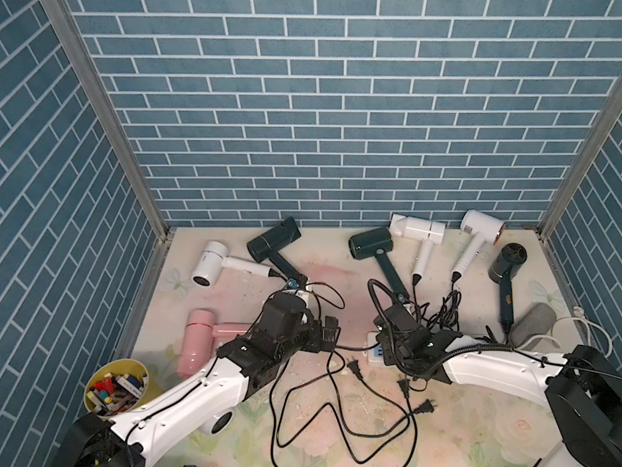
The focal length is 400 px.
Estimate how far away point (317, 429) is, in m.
0.860
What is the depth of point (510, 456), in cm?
82.8
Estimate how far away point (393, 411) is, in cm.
88.1
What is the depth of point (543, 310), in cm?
102.4
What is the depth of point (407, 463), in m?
0.814
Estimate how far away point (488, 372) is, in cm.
56.4
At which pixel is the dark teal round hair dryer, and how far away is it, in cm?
(511, 255), 102.7 cm
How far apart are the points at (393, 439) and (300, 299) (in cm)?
39.1
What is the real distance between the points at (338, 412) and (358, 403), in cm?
5.2
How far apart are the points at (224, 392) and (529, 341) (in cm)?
72.3
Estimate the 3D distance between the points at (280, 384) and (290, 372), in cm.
3.4
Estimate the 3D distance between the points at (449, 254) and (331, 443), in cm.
62.0
